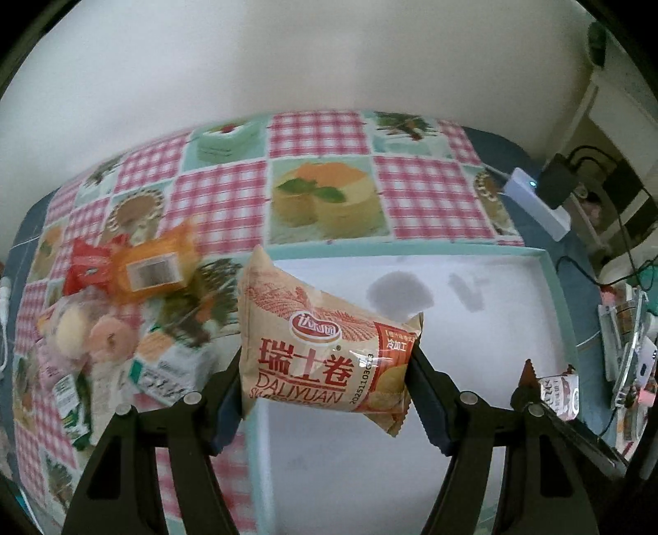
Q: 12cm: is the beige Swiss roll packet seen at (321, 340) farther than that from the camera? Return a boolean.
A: false
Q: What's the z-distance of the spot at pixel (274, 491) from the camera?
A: The camera sees the spot at pixel (274, 491) at a depth of 13.8cm.
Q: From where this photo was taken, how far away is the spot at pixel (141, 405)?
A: The camera sees the spot at pixel (141, 405) at a depth of 16.0cm.
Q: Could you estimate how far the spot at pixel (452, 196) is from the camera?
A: The spot at pixel (452, 196) is at a depth of 26.2cm.
